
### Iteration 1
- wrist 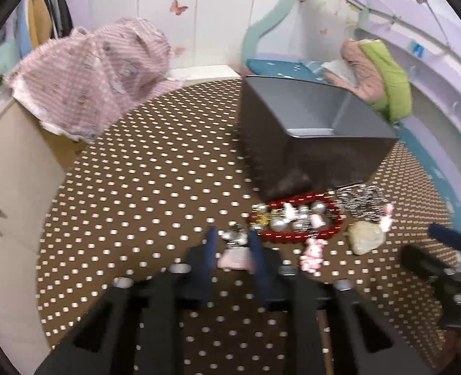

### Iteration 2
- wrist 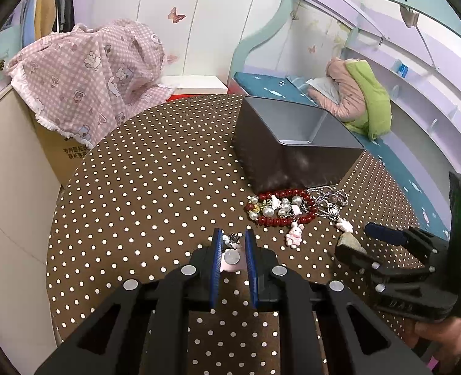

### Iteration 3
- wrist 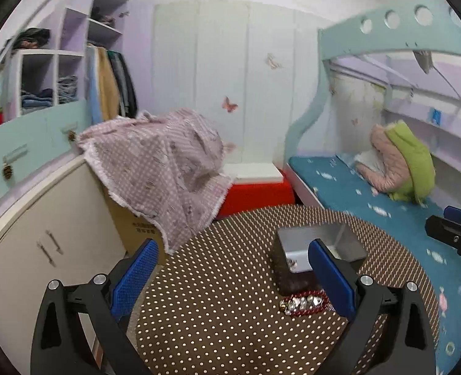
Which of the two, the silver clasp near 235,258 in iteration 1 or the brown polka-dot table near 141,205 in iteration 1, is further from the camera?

I think the brown polka-dot table.

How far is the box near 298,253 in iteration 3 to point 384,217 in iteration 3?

They're about 35.8 in apart.

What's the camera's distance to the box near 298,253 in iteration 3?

The depth is 13.0 in.

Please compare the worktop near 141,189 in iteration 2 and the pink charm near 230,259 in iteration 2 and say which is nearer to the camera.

It's the pink charm.

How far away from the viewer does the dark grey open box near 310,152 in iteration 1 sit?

Roughly 4.3 in from the viewpoint.

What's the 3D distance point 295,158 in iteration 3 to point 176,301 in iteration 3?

Roughly 60.2 in in a straight line.

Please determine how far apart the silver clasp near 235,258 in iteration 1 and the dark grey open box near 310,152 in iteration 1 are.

Best guess: 3.3 in.

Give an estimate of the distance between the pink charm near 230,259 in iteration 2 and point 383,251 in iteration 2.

approx 8.4 in

